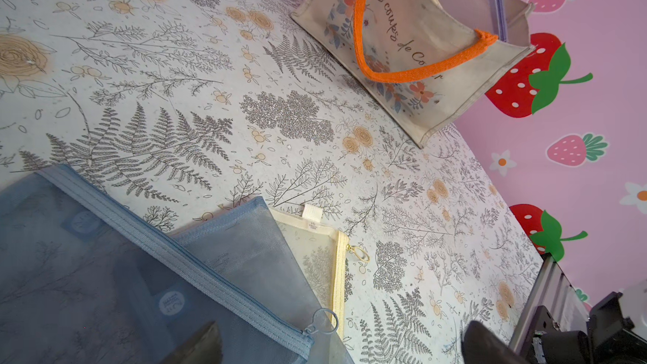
the pale yellow pouch at (318, 251) offset from gripper (L/R): left 29 millimetres
the blue pouch at (95, 266) offset from gripper (L/R): left 171 millimetres
forward distance from the fingertips along the gripper's axis to the pale yellow pouch at (318, 251): 142 millimetres
gripper advance to level with the blue pouch at (95, 266): 66 millimetres
